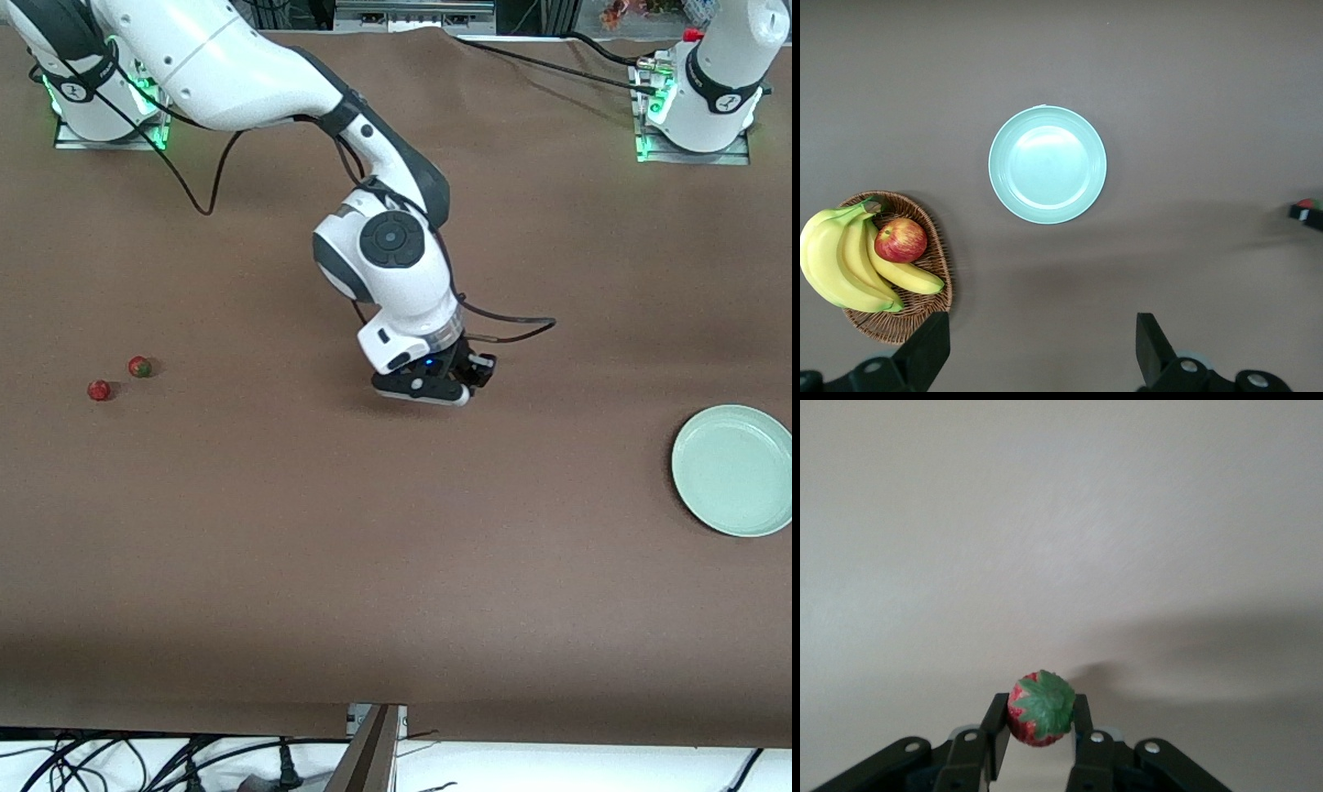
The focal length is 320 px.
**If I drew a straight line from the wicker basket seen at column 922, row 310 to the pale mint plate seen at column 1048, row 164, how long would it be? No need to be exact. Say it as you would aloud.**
three hundred fifty-four millimetres

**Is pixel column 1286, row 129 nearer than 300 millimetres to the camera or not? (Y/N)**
N

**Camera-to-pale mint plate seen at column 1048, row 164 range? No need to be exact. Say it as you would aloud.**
five hundred forty-seven millimetres

